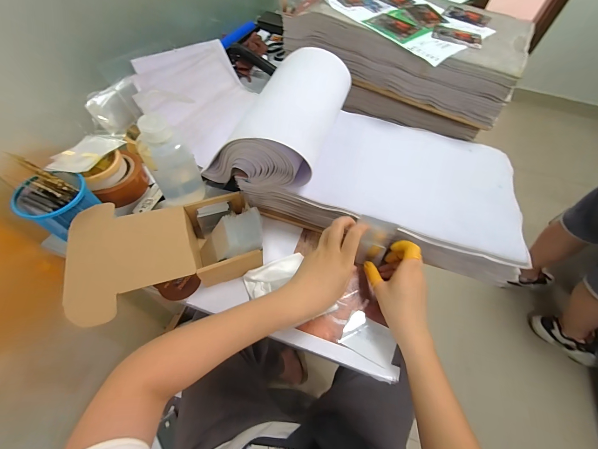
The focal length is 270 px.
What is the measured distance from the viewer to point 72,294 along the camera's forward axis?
0.342m

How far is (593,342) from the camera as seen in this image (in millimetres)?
1020

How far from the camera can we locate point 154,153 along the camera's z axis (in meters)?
0.398

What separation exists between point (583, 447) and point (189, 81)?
5.423 ft

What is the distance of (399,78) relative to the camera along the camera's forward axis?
0.533 m

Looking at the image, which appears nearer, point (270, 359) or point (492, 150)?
point (492, 150)

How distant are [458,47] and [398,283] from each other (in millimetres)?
426

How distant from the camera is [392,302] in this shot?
1.241 ft

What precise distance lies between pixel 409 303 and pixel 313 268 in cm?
13.9

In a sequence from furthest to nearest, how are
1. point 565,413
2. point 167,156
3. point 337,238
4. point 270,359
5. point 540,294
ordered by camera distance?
point 540,294
point 565,413
point 270,359
point 167,156
point 337,238

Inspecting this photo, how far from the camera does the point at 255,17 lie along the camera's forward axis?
36.43 inches

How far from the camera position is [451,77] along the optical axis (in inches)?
18.78

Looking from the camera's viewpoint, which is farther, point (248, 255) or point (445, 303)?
point (445, 303)

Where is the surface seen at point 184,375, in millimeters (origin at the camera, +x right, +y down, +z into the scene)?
(-132, 174, 312)

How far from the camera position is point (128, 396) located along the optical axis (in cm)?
28.0

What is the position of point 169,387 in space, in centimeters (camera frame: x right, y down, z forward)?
(-14.4, 18.2, 30.3)

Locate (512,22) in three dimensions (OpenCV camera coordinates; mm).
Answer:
(423, -401, 539)

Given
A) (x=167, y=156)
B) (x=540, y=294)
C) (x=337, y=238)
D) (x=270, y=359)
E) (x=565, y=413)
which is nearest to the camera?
(x=337, y=238)

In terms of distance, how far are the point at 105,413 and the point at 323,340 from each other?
0.261 m

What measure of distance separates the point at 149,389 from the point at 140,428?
0.109 feet

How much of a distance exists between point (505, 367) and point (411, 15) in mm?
1403

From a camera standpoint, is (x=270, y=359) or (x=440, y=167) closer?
(x=440, y=167)

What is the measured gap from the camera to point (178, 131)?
0.526 meters
